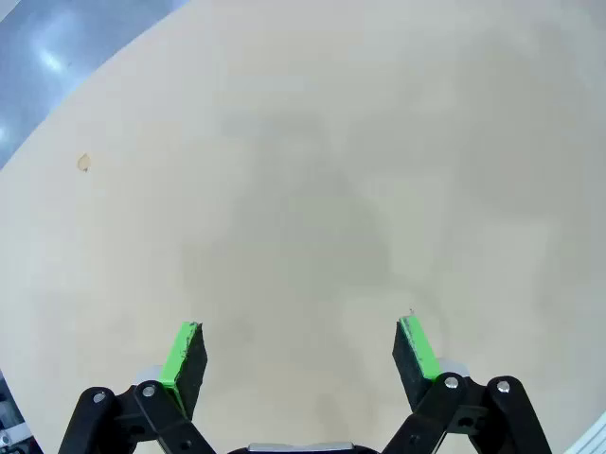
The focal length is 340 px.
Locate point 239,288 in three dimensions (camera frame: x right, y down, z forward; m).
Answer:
(-0.049, 0.043, 0.259)

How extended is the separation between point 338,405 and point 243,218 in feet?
0.534

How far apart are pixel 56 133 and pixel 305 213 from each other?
29.4 cm

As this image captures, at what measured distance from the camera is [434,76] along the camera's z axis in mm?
264

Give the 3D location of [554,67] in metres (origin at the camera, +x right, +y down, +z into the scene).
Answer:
(0.257, -0.168, 0.253)

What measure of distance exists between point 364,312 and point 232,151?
164mm

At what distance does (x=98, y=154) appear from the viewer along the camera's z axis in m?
0.289

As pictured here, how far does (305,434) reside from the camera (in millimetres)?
240

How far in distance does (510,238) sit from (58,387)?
448 mm

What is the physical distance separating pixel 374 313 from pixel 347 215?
0.251 ft

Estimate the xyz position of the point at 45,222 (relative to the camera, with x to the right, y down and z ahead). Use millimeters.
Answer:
(-267, -10, 288)

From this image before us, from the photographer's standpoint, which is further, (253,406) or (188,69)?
(188,69)

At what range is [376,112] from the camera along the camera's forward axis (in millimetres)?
265

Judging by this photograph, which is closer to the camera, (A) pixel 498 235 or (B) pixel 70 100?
(A) pixel 498 235

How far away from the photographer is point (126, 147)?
0.937ft

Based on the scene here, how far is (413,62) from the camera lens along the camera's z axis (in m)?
0.267

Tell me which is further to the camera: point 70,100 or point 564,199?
point 70,100

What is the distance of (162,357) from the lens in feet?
0.847

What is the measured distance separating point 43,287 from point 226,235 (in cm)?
21.5

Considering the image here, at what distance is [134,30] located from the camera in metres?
1.356

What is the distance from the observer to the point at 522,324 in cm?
23.2
